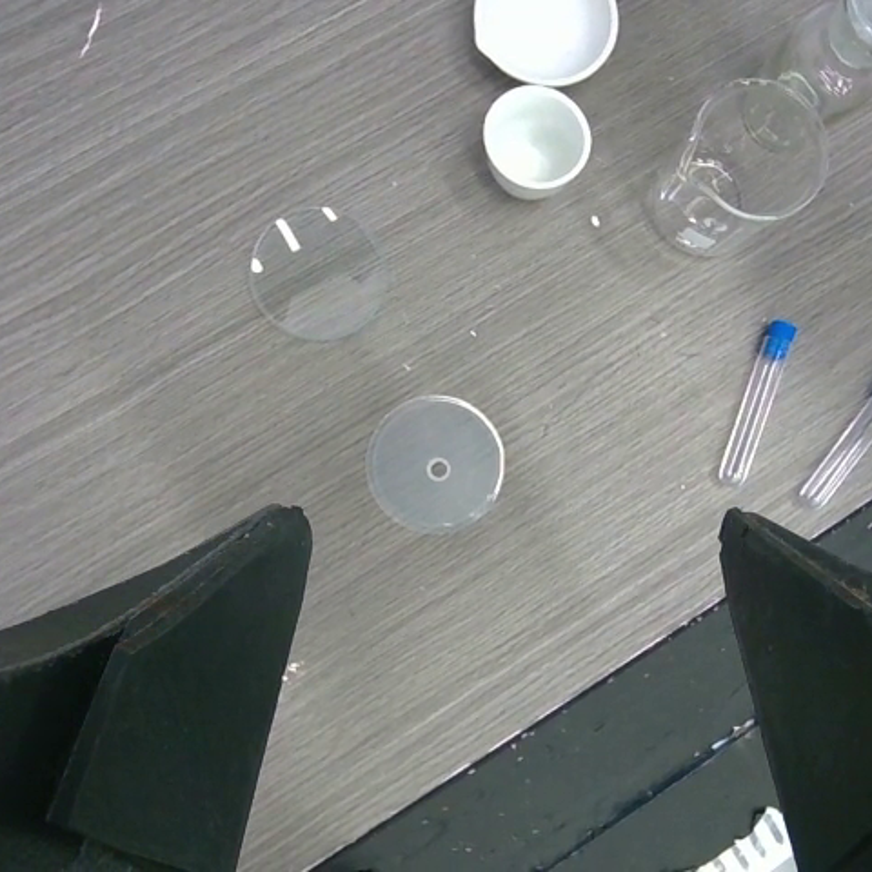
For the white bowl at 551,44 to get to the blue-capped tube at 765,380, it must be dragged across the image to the right.
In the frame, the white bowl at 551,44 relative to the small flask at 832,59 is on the left.
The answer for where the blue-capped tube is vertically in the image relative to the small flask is down.
